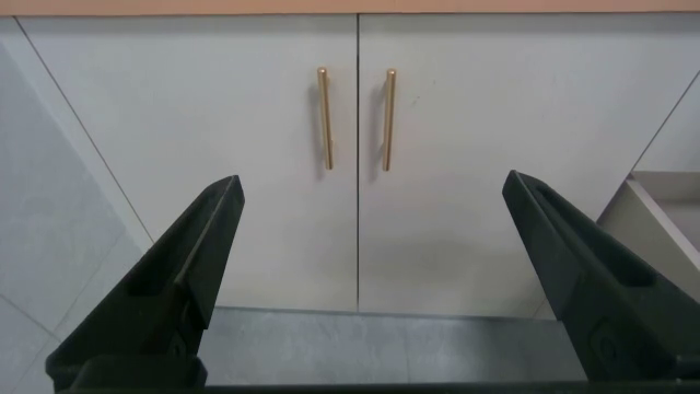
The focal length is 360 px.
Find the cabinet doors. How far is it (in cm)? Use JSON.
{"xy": [364, 220], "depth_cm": 61.5}
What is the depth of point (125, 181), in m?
0.567
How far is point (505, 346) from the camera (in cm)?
86.5
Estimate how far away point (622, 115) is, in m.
0.455
